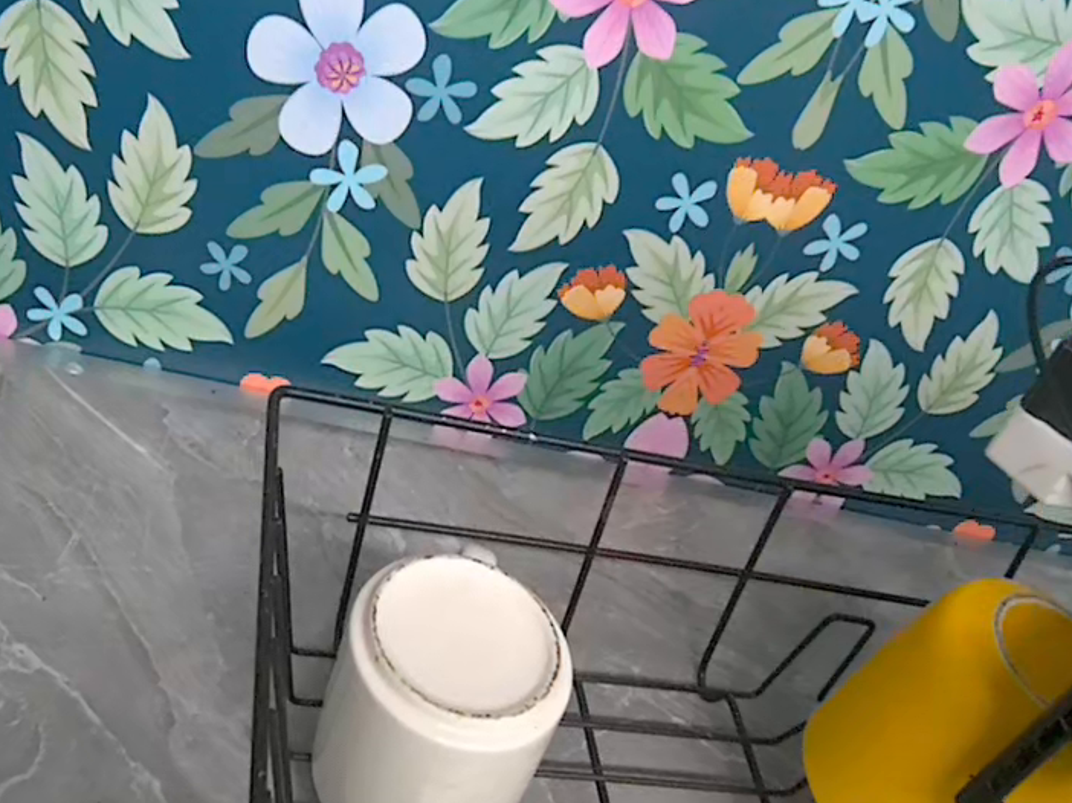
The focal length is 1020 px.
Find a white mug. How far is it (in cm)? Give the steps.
Location: (457, 663)
Edge pixels: (335, 666), (541, 760)
Size in the image = √((541 − 335)² + (760 − 666)²) = 226 px
Real size ≈ 7.8 cm
Depth = focal length × real size ÷ size in the image = 1020 × 7.8 ÷ 226 = 35.2 cm
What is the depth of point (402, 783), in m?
0.358
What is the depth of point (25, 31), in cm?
50.0
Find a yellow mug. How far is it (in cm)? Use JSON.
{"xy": [997, 651], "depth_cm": 35.6}
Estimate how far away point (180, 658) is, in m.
0.450
